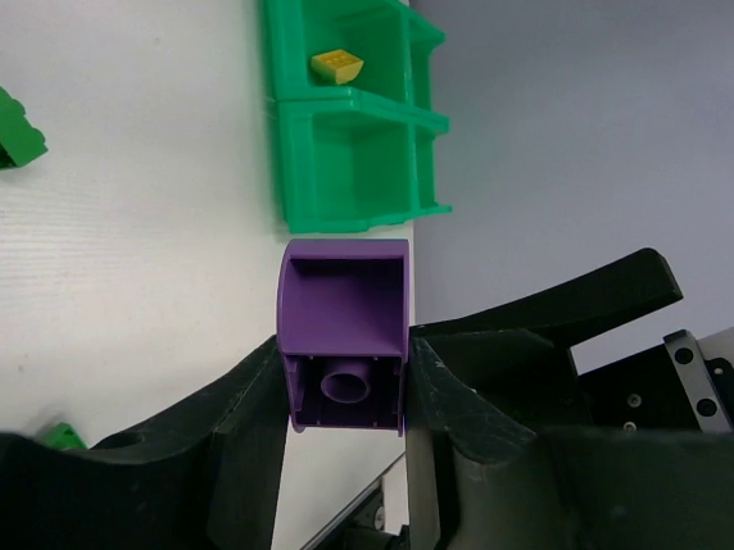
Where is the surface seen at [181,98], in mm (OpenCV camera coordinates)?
(-141, -135, 382)

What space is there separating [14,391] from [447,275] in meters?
0.644

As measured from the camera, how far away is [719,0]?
0.638 meters

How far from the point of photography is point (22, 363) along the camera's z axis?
27.9 centimetres

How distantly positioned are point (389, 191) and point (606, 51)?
1.261 ft

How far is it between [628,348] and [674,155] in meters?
0.269

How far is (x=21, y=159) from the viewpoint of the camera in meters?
0.252

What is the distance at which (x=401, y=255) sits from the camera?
125 millimetres

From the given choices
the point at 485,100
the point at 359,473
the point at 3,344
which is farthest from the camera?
the point at 485,100

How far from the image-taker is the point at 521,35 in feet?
2.447

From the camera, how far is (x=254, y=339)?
0.458 m

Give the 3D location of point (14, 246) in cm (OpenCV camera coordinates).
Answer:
(-19.8, -1.6, 27.7)

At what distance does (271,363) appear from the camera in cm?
11.8

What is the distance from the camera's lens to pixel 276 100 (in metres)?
0.454

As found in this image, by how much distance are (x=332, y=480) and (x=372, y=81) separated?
0.467 metres

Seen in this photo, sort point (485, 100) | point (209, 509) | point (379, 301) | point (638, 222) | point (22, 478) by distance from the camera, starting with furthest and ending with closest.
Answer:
point (485, 100) > point (638, 222) > point (379, 301) > point (209, 509) > point (22, 478)

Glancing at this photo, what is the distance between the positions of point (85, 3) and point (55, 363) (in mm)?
225

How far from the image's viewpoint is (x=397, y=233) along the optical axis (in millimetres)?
746

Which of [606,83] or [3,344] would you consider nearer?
[3,344]

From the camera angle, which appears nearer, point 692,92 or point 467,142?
point 692,92

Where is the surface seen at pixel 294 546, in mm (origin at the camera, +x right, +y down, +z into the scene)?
(-76, 286, 514)

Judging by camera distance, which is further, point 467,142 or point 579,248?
point 467,142

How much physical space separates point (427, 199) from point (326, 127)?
9.97 inches
